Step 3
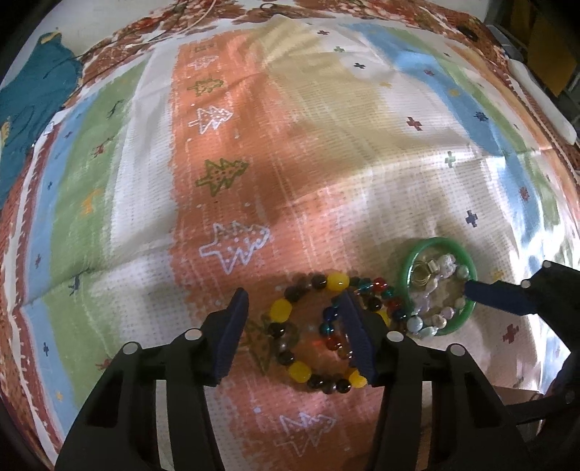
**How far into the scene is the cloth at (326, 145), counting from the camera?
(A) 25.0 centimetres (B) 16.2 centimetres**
(B) 16.2 centimetres

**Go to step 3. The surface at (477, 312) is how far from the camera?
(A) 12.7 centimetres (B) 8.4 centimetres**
(A) 12.7 centimetres

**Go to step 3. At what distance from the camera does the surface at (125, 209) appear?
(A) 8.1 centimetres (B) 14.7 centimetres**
(B) 14.7 centimetres

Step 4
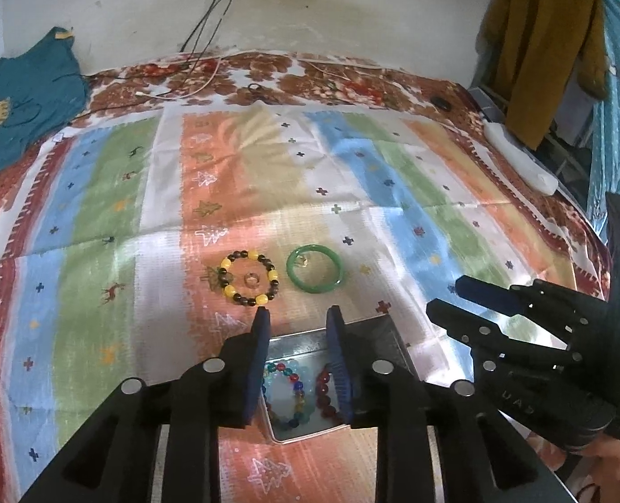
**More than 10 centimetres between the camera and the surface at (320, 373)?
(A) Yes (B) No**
(A) Yes

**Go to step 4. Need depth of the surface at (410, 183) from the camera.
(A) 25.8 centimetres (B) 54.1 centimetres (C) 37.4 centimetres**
(B) 54.1 centimetres

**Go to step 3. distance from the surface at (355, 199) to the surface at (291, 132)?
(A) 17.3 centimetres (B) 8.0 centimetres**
(B) 8.0 centimetres

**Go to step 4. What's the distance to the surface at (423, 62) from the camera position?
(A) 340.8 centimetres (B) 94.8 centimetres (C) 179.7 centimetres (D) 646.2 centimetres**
(B) 94.8 centimetres

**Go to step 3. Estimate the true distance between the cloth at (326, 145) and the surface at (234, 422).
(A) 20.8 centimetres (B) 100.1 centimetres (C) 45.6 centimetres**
(A) 20.8 centimetres

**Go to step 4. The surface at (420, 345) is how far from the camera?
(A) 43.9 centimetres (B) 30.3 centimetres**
(B) 30.3 centimetres

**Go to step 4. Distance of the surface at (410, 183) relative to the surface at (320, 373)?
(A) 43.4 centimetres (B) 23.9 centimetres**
(A) 43.4 centimetres

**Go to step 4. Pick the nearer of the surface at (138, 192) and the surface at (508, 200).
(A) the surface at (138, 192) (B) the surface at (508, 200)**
(A) the surface at (138, 192)

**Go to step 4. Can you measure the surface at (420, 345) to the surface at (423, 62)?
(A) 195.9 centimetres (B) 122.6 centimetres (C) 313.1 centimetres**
(B) 122.6 centimetres

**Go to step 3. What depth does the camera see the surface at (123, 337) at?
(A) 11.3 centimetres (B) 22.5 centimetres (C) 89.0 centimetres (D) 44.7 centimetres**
(A) 11.3 centimetres

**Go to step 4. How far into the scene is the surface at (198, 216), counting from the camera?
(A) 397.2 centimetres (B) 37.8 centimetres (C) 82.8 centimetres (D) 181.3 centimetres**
(B) 37.8 centimetres

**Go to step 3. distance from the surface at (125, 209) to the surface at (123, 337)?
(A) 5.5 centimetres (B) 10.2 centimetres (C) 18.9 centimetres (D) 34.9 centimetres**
(B) 10.2 centimetres

